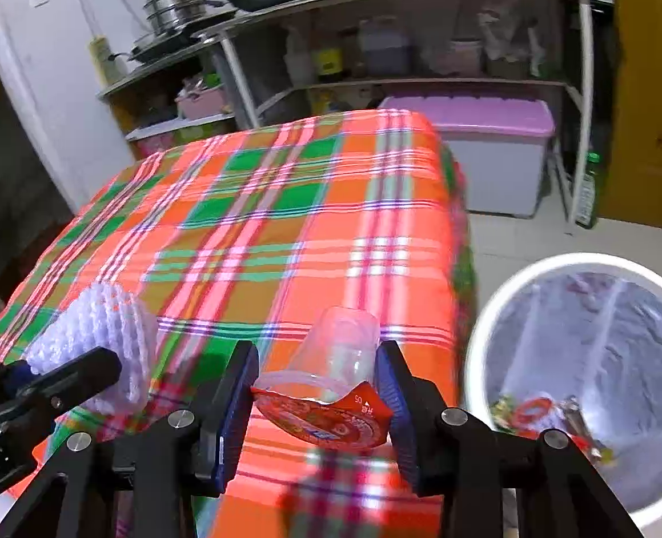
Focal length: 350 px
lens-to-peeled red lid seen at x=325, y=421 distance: 99 mm
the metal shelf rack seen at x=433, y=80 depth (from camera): 978 mm
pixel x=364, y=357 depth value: 116 mm
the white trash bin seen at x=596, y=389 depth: 321 mm
